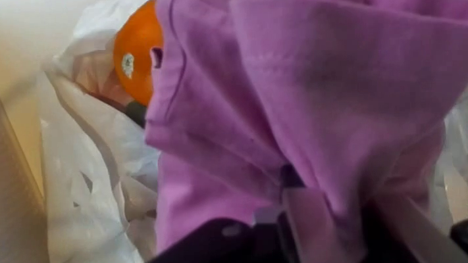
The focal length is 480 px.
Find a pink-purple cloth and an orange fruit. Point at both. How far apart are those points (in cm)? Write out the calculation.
Pink-purple cloth: at (311, 77), depth ≈ 12.3 cm
Orange fruit: at (139, 37), depth ≈ 31.0 cm
Difference in the image plane ≈ 9.3 cm
Depth difference = 31.0 − 12.3 = 18.7 cm
Distance = √(difference in the image plane² + depth difference²) = √(9.3² + 18.7²) = 20.9 cm
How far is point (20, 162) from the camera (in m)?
0.367
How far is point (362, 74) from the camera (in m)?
0.123
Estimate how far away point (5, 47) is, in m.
0.366
